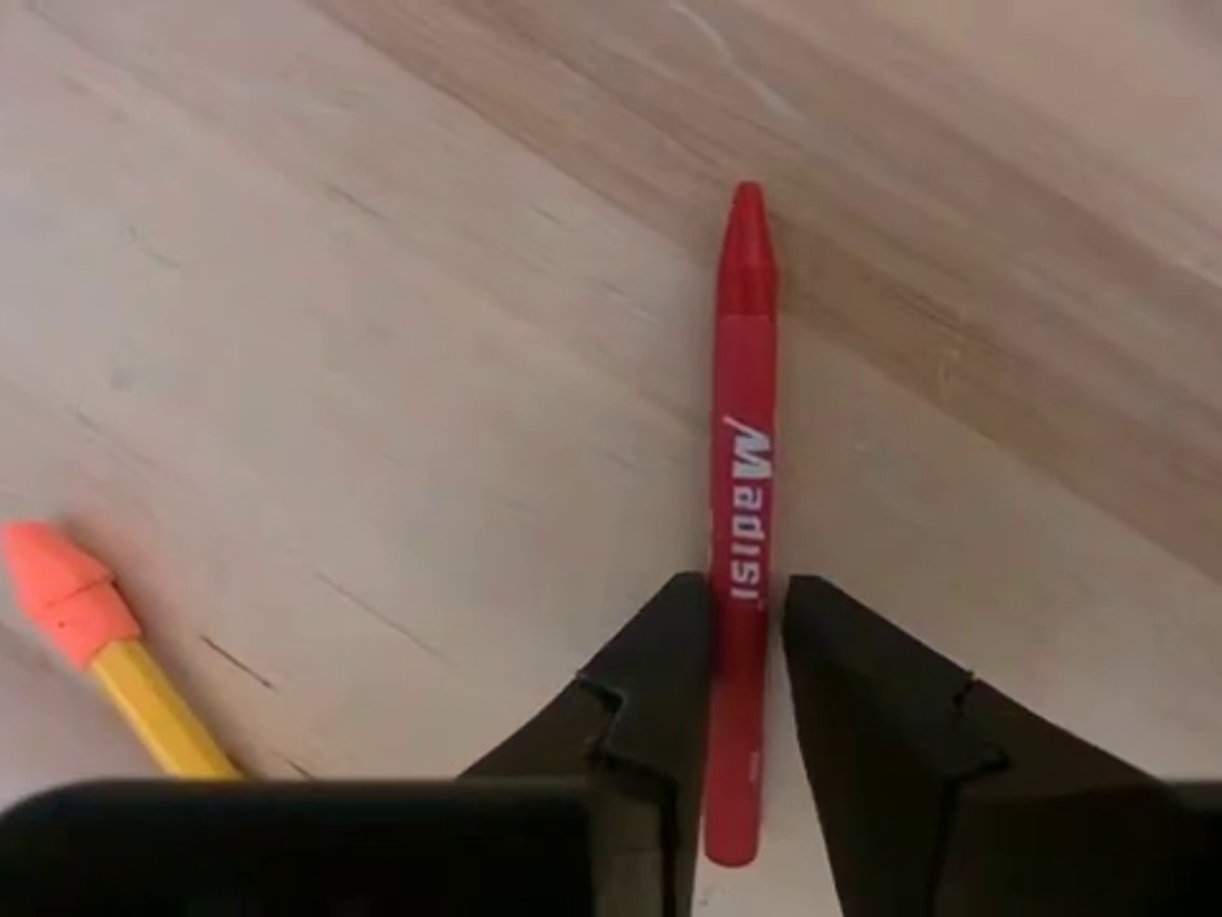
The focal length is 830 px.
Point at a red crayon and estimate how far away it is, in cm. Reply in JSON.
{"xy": [747, 281], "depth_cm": 9.3}
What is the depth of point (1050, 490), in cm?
9.6
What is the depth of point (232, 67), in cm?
10.5
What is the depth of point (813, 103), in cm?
9.3
